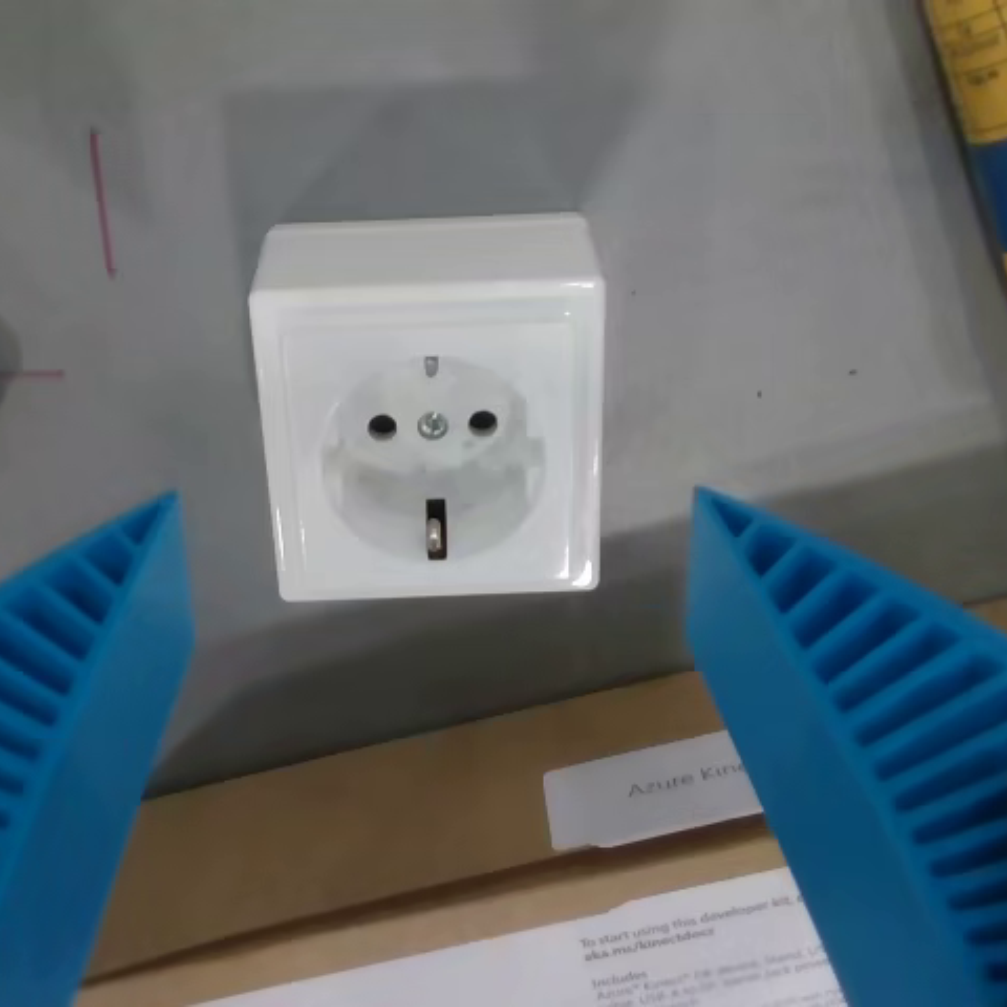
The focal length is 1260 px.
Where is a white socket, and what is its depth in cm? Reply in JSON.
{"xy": [429, 351], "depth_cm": 21.7}
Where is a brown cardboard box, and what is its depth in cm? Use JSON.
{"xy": [399, 848], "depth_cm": 27.0}
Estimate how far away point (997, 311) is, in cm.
26.6
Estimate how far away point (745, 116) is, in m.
0.247
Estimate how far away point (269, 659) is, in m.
0.303
